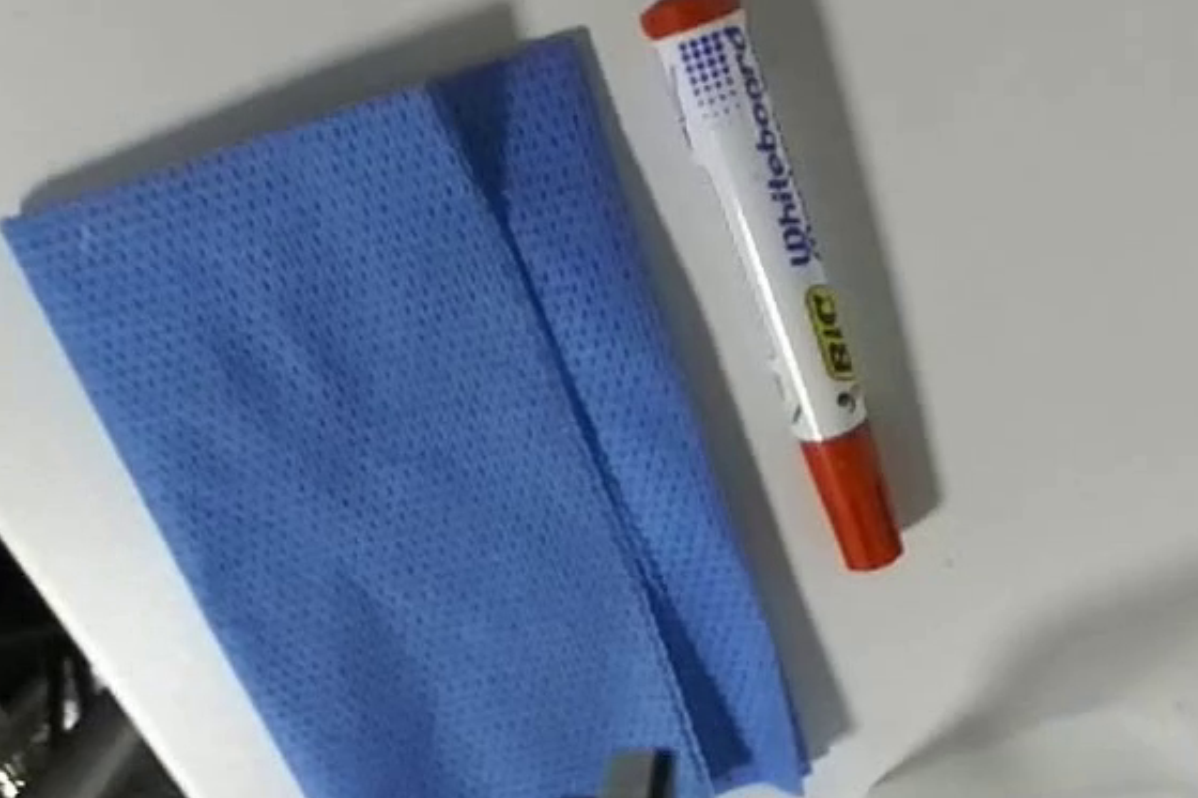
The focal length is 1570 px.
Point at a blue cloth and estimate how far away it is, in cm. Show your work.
Pixel: (347, 302)
Opposite edges: (186, 577), (687, 410)
Size in pixels = √((687 - 186)² + (577 - 410)²) = 528 px
Physical size ≈ 12.7 cm
Distance = focal length × physical size / size in pixels = 1570 × 12.7 / 528 = 37.8 cm
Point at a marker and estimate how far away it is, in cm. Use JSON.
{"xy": [700, 35], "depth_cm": 32.5}
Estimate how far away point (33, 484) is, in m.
0.376
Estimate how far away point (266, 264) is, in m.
0.336
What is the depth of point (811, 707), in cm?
40.3
